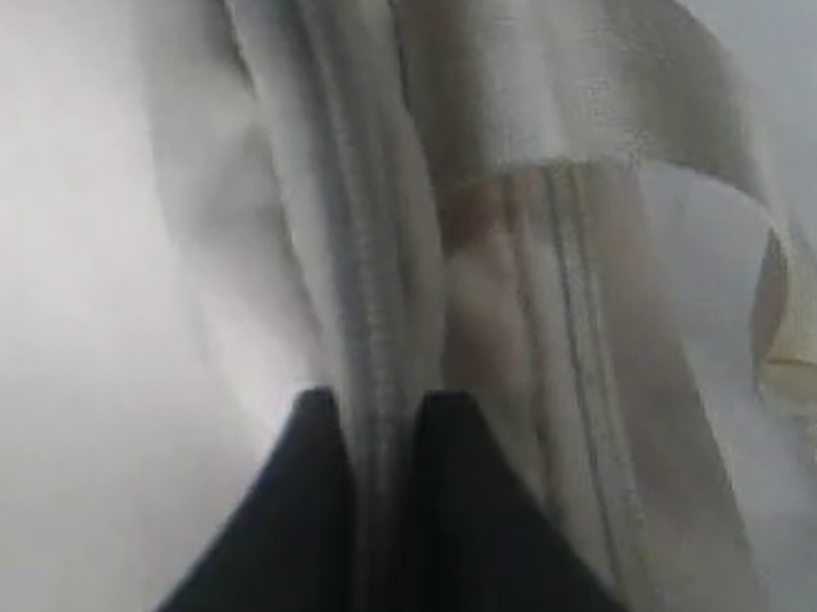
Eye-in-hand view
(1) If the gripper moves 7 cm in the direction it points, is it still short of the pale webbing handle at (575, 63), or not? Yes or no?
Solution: no
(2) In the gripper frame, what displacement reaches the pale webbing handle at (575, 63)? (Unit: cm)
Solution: right by 2.3 / up by 3.1 / forward by 3.9
